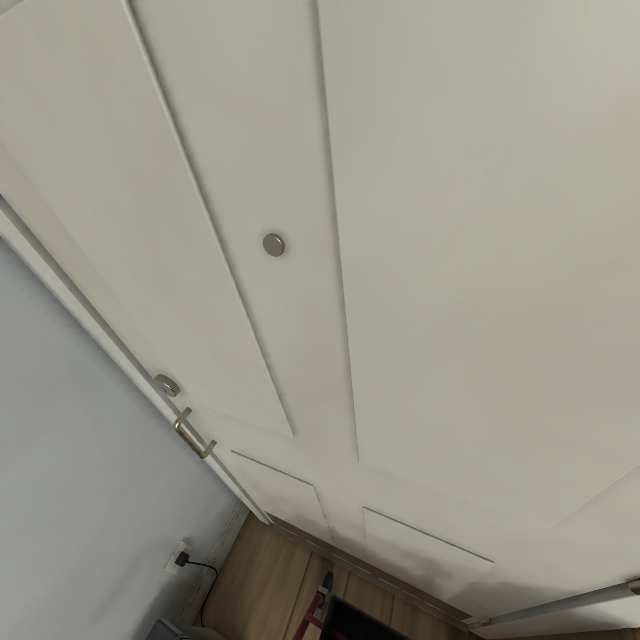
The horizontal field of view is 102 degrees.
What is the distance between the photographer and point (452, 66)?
0.389 feet

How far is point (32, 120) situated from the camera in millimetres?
239

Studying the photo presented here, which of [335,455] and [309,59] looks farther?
[335,455]

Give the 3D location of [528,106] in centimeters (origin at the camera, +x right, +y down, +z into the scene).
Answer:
(9.4, -9.7, 11.7)

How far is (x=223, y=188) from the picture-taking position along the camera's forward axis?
0.212 meters

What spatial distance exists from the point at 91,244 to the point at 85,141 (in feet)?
0.476

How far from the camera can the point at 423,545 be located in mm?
562

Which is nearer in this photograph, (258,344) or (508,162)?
(508,162)

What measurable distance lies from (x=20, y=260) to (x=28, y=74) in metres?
0.428

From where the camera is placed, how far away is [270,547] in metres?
1.205

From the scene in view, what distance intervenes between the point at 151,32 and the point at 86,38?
5.3 cm

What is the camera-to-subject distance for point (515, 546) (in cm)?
40.8

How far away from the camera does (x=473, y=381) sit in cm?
22.8

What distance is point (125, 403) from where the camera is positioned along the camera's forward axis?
2.276ft

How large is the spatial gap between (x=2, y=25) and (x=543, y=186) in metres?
0.385

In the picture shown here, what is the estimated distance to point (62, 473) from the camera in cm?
58.8

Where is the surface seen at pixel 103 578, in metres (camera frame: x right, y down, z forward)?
(-0.590, 0.705, 0.707)

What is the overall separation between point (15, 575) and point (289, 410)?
0.709m

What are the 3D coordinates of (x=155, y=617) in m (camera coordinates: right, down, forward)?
(-0.565, 1.021, 0.890)

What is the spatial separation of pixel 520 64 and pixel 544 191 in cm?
5.7

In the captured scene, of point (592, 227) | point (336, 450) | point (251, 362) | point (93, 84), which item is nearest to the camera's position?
point (592, 227)

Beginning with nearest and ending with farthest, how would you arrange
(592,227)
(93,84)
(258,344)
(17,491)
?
(592,227) → (93,84) → (258,344) → (17,491)
